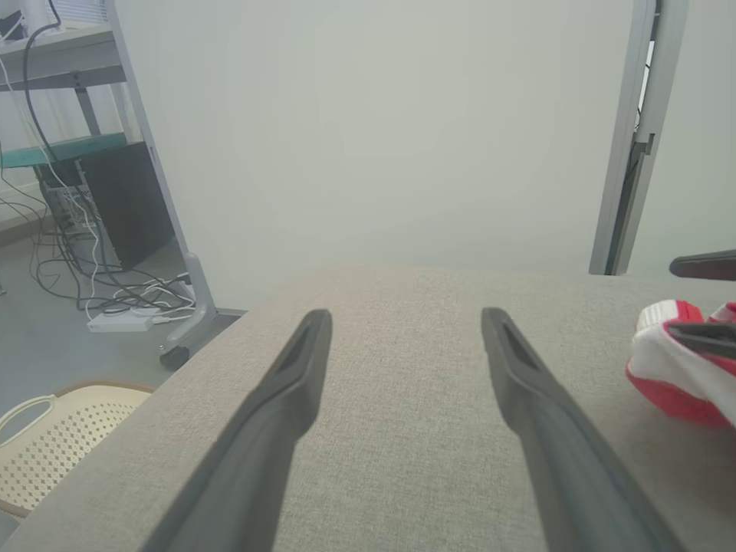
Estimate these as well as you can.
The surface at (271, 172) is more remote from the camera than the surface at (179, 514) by 78.7 centimetres.
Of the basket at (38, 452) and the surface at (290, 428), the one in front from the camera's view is the surface at (290, 428).
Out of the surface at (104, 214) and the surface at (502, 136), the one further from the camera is the surface at (104, 214).
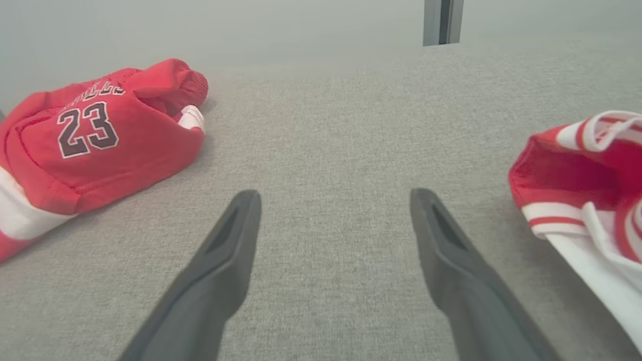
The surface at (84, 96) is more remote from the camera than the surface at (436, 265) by 16.3 centimetres.
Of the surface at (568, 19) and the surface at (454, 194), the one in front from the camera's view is the surface at (454, 194).
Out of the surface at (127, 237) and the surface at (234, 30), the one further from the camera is the surface at (234, 30).
